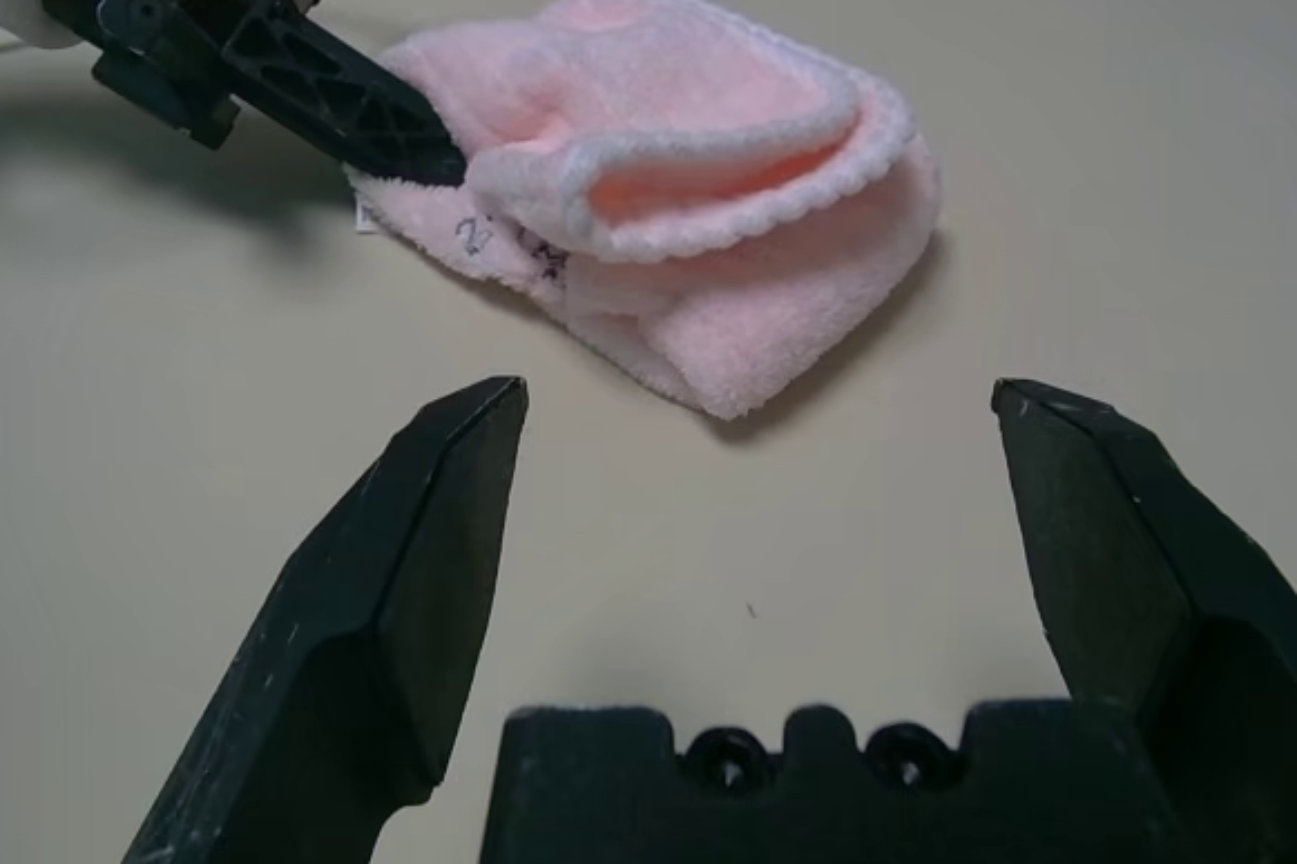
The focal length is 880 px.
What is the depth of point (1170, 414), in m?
0.232
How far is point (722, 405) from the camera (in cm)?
22.6
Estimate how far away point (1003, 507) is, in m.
0.214
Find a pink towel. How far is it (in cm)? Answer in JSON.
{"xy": [699, 188], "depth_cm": 23.6}
